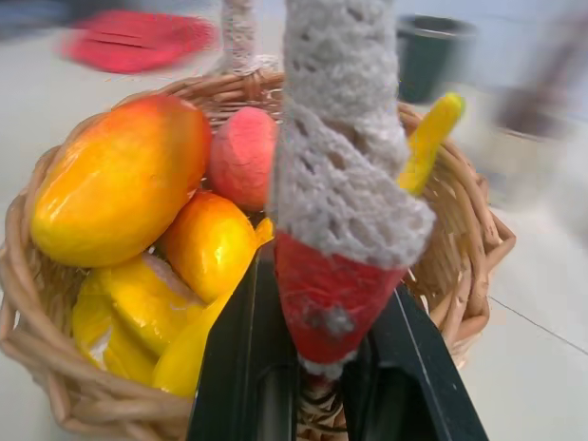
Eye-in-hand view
(1) What distance separates the mango at (118, 190) from the camera?
Solution: 14.8 centimetres
(2) checking depth order, the point at (81, 369) or the point at (211, 164) nearer the camera?
Solution: the point at (81, 369)
(3) If I drew a straight line from the point at (81, 369) to the mango at (118, 190), how long would it be?
Solution: 7.4 centimetres
(4) Any idea how far the point at (98, 350) is from the point at (211, 164)?
Solution: 10.7 centimetres
